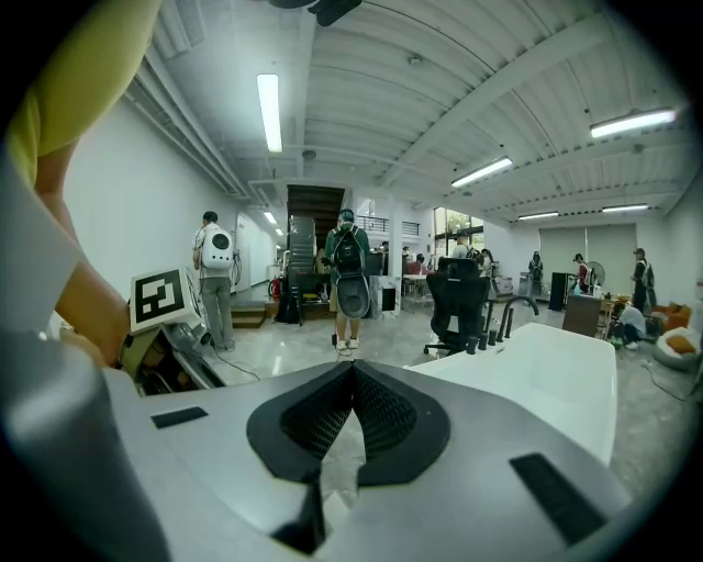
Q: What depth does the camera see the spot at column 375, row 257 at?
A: 350.0 cm
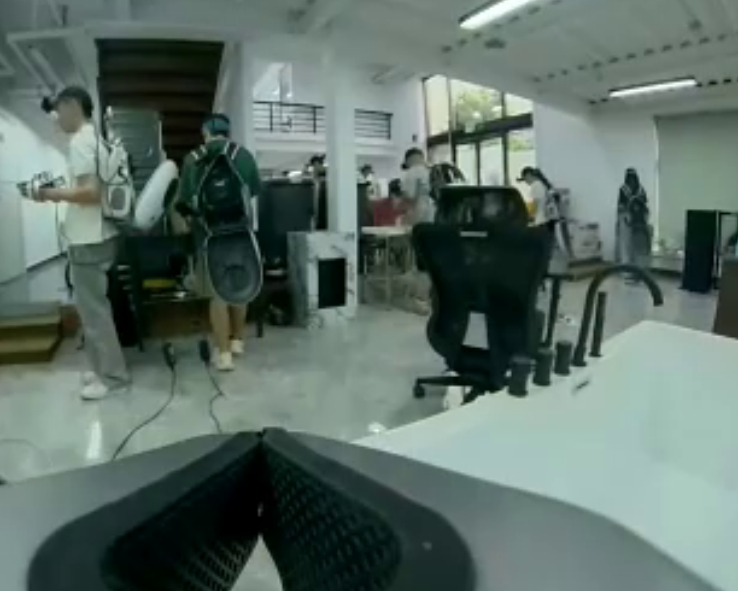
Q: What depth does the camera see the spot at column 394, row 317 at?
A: 338.5 cm
